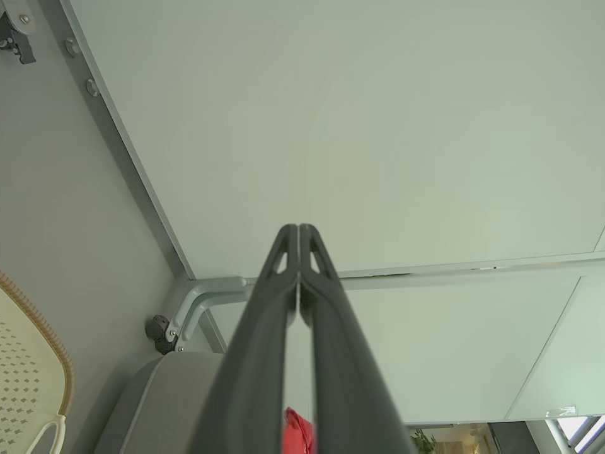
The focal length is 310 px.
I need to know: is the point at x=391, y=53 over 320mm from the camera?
Yes.
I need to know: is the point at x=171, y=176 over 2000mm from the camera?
No.
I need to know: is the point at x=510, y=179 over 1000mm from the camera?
No.
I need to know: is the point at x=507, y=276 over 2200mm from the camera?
No.
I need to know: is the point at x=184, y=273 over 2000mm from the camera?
No.
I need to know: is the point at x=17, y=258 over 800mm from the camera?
No.
